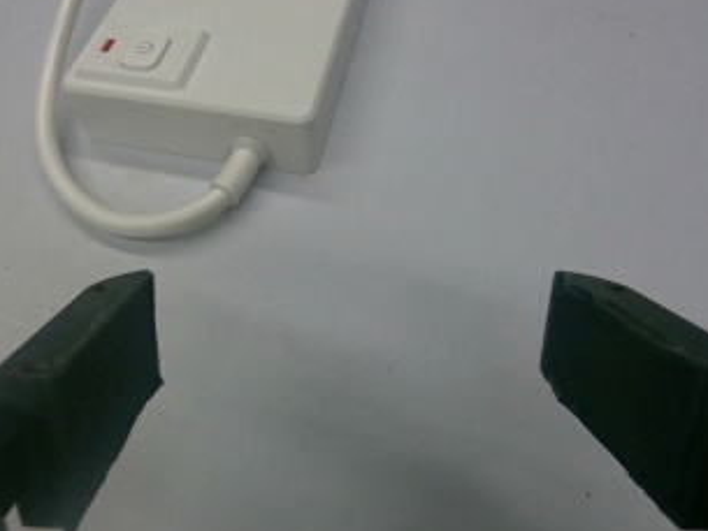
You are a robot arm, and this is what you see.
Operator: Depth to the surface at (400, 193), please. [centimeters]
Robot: 17
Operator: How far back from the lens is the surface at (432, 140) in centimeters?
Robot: 18
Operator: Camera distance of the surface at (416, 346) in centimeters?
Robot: 14
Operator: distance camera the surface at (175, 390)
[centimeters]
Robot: 13
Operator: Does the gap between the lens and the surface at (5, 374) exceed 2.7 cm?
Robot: yes
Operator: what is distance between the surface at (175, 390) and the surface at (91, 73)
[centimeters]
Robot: 11
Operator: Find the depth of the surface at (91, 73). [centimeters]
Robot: 16
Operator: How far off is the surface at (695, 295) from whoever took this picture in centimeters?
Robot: 16
